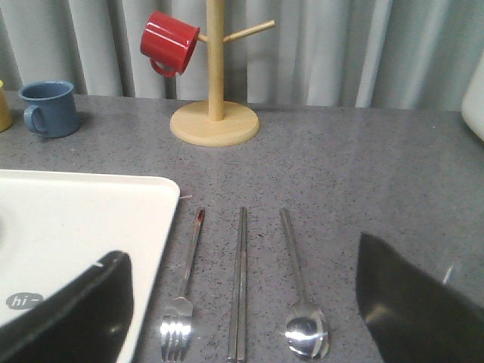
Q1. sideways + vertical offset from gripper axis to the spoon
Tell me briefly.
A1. 2.1 in to the right and 6.5 in down, roughly.

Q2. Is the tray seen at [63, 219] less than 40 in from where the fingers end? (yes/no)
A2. Yes

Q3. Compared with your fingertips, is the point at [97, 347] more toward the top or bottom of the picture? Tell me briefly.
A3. The point at [97, 347] is nearer the bottom of the picture than the fingertips.

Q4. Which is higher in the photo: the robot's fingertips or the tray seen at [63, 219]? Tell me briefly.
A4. The tray seen at [63, 219] is higher in the photo.

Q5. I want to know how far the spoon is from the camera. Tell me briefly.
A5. The depth is 12.8 in.

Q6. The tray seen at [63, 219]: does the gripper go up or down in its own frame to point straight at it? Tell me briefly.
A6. Shift down.

